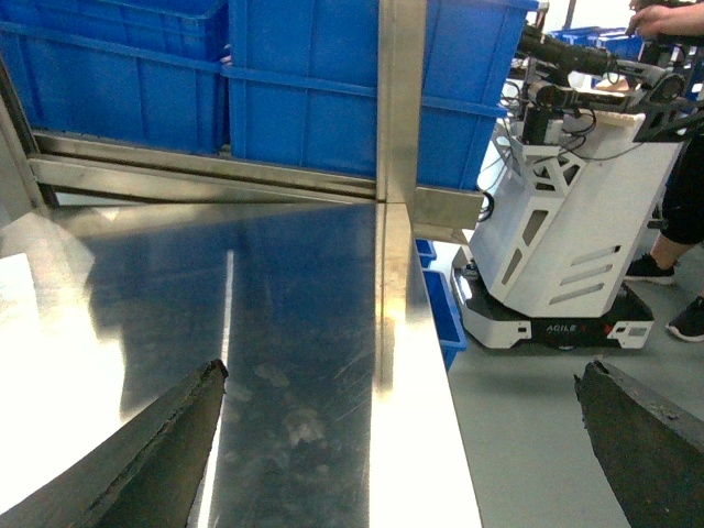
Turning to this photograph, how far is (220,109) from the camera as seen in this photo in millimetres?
816

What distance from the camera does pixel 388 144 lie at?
69.1cm

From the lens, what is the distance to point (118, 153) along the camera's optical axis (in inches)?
29.71

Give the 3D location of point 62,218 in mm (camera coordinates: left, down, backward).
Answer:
(469, -88, -695)

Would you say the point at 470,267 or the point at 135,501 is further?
the point at 470,267

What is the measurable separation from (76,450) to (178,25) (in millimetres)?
687

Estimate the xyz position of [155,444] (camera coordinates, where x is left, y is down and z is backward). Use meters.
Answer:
(0.035, 0.030, -0.077)

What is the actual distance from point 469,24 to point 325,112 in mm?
264

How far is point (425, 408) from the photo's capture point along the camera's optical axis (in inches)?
14.12

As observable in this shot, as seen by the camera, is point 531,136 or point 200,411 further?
point 531,136

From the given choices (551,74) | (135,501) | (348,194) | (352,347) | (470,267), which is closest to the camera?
(135,501)

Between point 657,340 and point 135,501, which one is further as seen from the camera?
point 657,340

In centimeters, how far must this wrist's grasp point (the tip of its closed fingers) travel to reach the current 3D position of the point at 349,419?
26.6

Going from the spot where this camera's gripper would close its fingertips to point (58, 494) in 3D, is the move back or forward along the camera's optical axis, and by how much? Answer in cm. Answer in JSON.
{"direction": "back", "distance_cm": 3.5}

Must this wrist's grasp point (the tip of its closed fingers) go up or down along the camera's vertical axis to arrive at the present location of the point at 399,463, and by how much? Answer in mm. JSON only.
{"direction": "down", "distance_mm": 113}

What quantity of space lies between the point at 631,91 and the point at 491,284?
710mm

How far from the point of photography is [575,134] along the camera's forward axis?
115.1cm

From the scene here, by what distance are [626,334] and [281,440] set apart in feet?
5.17

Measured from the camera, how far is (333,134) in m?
0.77

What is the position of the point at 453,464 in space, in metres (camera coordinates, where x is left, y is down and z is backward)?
(-0.068, 0.136, -0.313)

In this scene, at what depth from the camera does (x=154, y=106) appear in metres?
0.80

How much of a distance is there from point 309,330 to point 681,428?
0.39 metres

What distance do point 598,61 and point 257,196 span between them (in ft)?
2.87

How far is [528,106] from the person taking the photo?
1.12 metres

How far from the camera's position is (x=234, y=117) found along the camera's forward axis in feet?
2.49

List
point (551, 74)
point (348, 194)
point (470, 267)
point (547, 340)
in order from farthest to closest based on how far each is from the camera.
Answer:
point (470, 267), point (547, 340), point (551, 74), point (348, 194)

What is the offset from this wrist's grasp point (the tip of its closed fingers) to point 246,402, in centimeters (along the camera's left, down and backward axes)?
(10.2, 8.4, -26.5)
